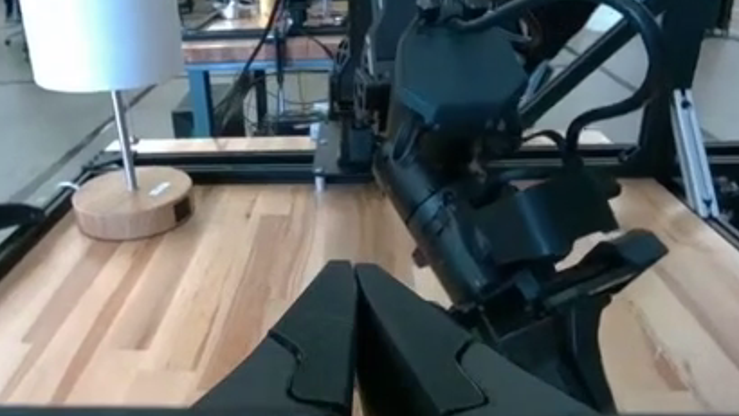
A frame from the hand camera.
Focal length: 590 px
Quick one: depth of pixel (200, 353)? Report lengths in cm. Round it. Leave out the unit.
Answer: 46
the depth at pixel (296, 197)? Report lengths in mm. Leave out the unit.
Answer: 723
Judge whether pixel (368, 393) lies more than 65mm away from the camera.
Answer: Yep.
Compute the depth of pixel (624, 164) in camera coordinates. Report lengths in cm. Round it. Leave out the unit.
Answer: 76
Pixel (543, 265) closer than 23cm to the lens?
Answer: Nope.
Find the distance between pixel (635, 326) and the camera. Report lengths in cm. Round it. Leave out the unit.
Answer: 50
